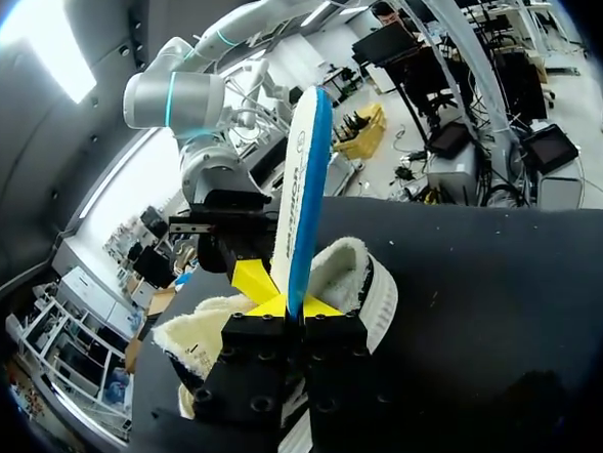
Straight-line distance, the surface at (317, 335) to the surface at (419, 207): 18.3 cm.
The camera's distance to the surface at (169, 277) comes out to 307.1 cm.
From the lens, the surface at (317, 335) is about 7.5 cm away.
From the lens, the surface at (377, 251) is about 20.5 cm away.
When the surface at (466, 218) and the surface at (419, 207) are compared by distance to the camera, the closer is the surface at (466, 218).
